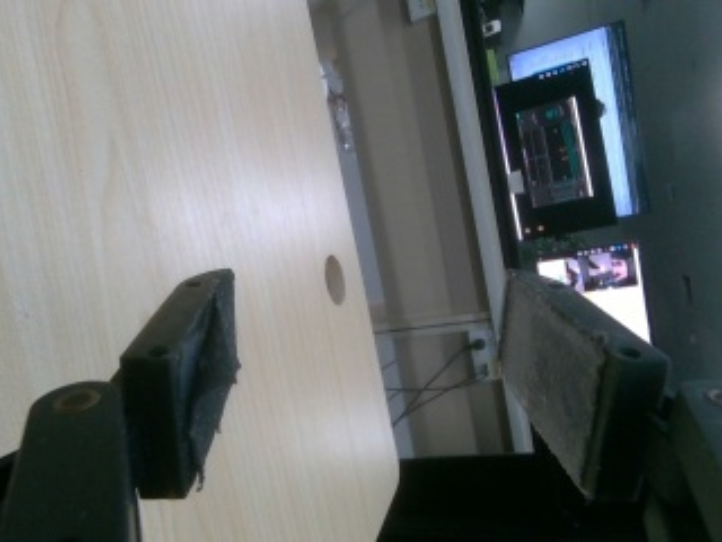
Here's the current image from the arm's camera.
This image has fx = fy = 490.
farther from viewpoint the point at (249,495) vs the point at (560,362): The point at (249,495)
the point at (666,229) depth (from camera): 130.4 inches
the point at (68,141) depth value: 8.0 inches
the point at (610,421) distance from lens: 2.9 inches
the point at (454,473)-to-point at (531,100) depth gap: 46.8 inches
